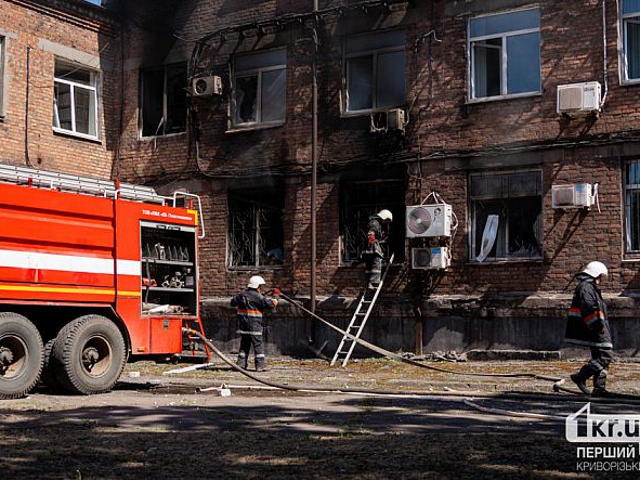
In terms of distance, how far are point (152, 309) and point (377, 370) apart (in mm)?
4325

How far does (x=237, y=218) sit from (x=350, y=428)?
1231 centimetres

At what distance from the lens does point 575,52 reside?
17141mm

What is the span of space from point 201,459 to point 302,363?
1122 cm

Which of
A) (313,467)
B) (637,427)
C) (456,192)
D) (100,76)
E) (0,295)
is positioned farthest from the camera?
(100,76)

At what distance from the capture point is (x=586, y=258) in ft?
55.0

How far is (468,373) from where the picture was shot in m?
14.8

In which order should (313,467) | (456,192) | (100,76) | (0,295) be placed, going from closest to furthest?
(313,467) < (0,295) < (456,192) < (100,76)

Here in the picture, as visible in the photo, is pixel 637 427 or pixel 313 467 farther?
pixel 637 427

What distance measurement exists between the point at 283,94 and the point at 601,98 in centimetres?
667

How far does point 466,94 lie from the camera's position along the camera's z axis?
18.2m

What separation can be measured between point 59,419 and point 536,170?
10675 millimetres

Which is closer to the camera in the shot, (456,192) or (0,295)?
(0,295)

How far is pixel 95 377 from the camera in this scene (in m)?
12.6

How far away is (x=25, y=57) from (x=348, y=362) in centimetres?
937

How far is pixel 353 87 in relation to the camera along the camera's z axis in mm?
19641

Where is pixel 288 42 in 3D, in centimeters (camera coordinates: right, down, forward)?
(-65, -411, 2027)

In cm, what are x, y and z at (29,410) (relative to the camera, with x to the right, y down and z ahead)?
(-308, 181, 1034)

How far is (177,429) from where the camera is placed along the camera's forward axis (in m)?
8.76

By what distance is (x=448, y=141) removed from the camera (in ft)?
59.8

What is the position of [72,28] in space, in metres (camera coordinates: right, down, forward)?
(-5.45, -4.64, 21.39)

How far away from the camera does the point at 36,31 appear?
67.6 feet
